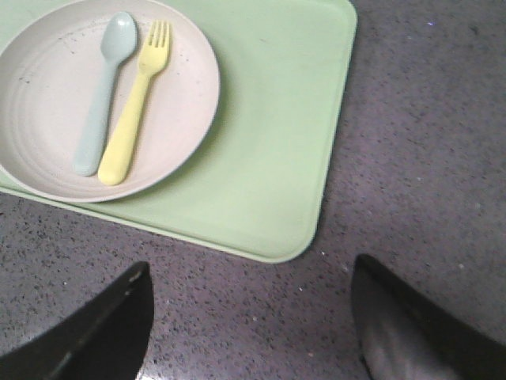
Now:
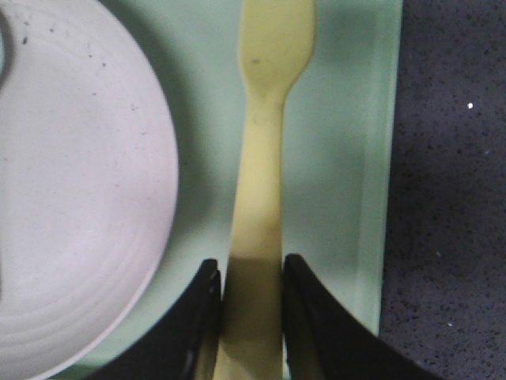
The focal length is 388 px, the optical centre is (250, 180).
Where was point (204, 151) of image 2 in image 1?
[232, 113]
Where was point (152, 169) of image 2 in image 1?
[202, 111]
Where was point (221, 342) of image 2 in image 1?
on the gripper
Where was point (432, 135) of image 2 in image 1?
[363, 130]
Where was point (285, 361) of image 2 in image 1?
on the gripper
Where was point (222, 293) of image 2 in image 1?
on the gripper
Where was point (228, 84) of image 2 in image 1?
[253, 84]
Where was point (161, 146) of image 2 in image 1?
[211, 97]
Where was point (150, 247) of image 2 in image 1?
[191, 142]
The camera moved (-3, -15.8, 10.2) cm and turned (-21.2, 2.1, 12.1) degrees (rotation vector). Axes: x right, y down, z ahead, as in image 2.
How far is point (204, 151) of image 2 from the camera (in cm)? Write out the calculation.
Same point in image 1: (232, 113)
Lens distortion: small
Without the rotation = (232, 113) rotated by (21.2, -2.1, -12.1) degrees = (181, -44)
Shift in y = -44 - 151 = -195 px
Pixels from centre = -44 - 180 = -224 px
Depth = (focal length · move down - pixels from centre · move ahead) / shift = (388 · (-15.8) - (-224) · 10.2) / (-195) = (-6130.4 - (-2284.8)) / (-195) = -3845.6 / (-195) = 19.7 cm
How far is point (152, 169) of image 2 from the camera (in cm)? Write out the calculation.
Same point in image 1: (202, 111)
Lens distortion: small
Without the rotation = (202, 111) rotated by (21.2, -2.1, -12.1) degrees = (147, -39)
Shift in y = -39 - 169 = -208 px
Pixels from centre = -39 - 180 = -219 px
Depth = (focal length · move down - pixels from centre · move ahead) / shift = (388 · (-15.8) - (-219) · 10.2) / (-208) = (-6130.4 - (-2233.8)) / (-208) = -3896.6 / (-208) = 18.7 cm
